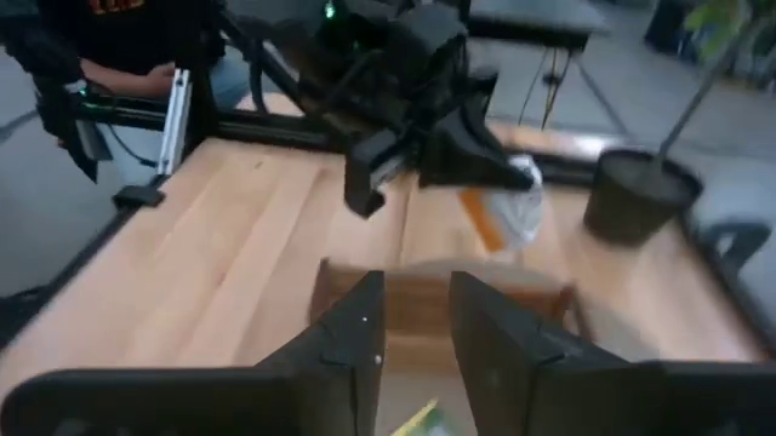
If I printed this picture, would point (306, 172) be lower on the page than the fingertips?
no
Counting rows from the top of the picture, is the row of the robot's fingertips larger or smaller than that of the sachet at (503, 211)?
larger
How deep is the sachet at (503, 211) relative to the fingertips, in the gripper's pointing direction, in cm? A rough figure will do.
18
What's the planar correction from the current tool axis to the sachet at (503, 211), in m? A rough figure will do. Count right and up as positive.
(0.08, -0.04)
